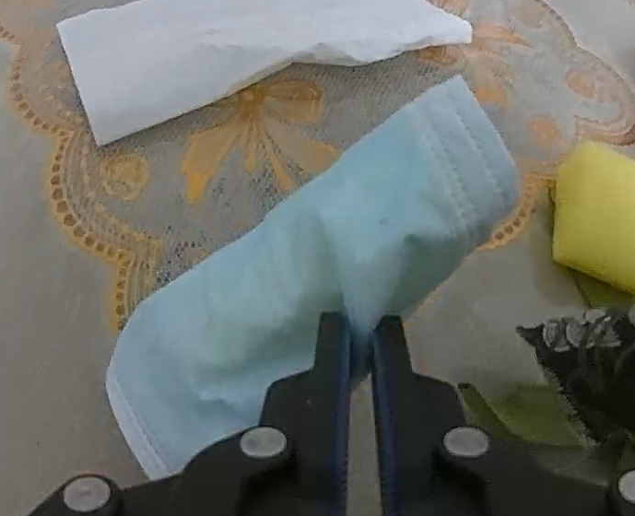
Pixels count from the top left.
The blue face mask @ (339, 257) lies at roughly 121 mm from the camera.
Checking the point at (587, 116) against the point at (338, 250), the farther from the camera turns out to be the point at (587, 116).
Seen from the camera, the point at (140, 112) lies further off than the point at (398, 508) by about 130 mm.
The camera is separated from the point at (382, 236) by 117 mm.
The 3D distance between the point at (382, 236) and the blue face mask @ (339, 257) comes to 10 mm.
